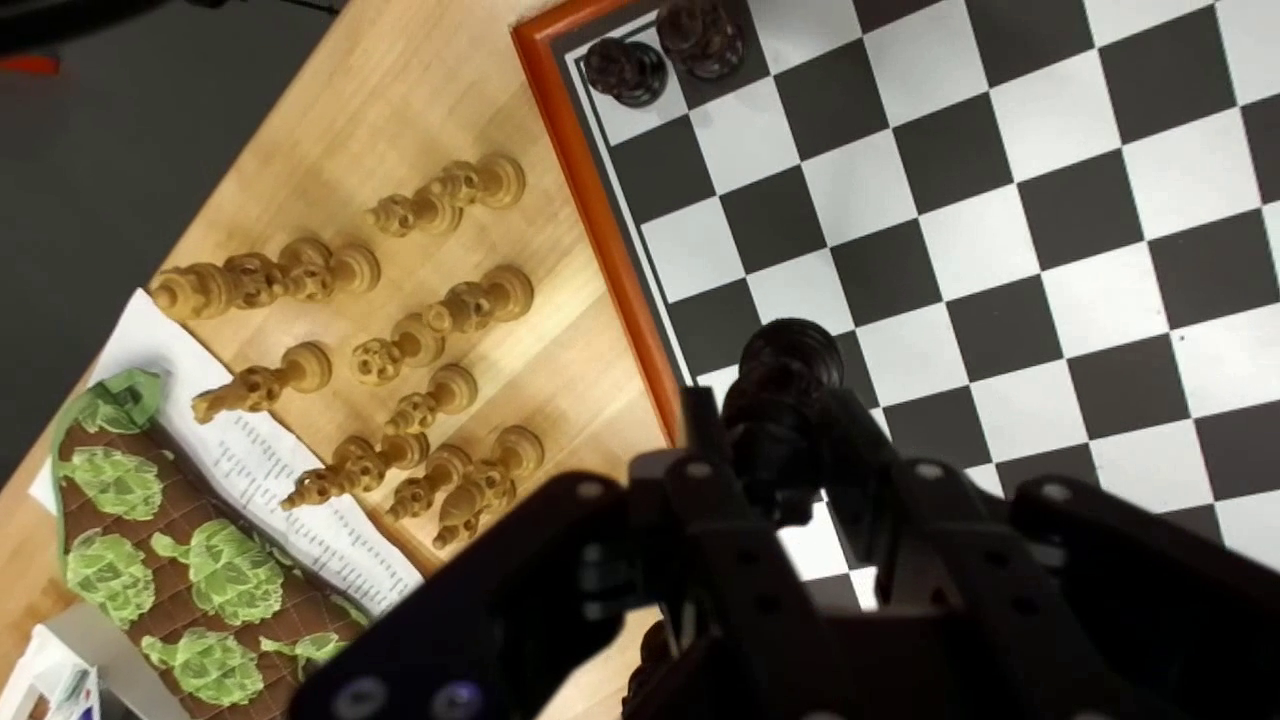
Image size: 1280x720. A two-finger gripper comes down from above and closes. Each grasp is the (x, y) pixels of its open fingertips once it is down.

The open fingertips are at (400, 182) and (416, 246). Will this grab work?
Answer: Yes

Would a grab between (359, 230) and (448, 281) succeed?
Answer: No

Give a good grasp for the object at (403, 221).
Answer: [[401, 163], [418, 263]]

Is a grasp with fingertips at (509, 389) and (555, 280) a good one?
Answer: No

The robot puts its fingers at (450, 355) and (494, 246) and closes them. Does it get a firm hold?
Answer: Yes

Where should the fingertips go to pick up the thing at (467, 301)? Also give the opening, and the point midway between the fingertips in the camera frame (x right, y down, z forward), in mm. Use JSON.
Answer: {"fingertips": [[455, 263], [490, 346]], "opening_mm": 44, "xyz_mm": [-82, -27, 358]}

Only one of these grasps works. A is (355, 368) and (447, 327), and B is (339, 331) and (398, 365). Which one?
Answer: A

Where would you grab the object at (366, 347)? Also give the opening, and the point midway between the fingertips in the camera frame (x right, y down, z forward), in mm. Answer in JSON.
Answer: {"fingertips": [[373, 330], [432, 369]], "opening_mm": 40, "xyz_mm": [-130, -6, 399]}

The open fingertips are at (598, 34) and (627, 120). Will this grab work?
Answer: Yes

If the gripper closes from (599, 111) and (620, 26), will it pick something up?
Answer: Yes

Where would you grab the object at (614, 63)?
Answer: [[619, 10], [632, 134]]

